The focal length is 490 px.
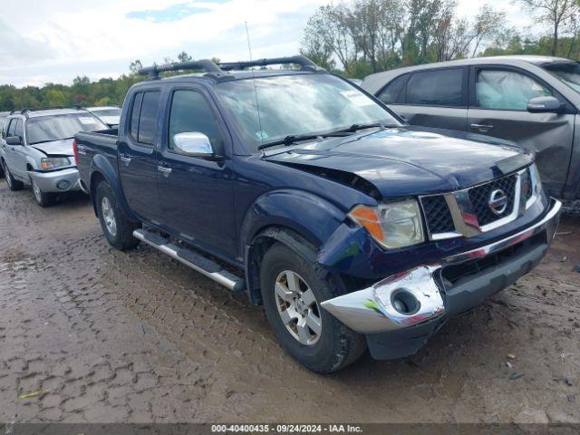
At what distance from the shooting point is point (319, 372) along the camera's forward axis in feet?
10.0

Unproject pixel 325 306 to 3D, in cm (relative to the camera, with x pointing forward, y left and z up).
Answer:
(263, -19, -48)

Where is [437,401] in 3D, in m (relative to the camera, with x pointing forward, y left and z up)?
(2.77, -0.83, -1.03)

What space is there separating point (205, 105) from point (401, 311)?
7.50 ft

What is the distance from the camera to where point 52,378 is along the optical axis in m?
3.37

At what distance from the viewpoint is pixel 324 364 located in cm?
295

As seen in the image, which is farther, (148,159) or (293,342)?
(148,159)

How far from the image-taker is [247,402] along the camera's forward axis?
115 inches

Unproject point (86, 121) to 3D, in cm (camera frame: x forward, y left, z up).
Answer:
(1009, 418, 196)

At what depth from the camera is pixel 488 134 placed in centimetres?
557

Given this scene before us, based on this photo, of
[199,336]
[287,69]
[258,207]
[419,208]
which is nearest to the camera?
[419,208]

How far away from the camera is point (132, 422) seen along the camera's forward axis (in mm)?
2844

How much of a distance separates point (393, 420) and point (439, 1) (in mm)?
41057

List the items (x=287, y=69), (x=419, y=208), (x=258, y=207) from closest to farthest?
(x=419, y=208) < (x=258, y=207) < (x=287, y=69)

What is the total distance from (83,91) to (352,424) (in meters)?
69.8

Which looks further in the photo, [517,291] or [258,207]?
[517,291]

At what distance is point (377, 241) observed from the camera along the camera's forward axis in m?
2.56

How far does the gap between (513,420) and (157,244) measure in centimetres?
333

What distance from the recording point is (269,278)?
3.22 m

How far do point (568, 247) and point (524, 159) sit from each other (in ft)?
6.97

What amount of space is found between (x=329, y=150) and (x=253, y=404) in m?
1.65

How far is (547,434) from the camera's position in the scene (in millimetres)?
2453

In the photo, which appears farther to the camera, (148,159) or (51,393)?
(148,159)
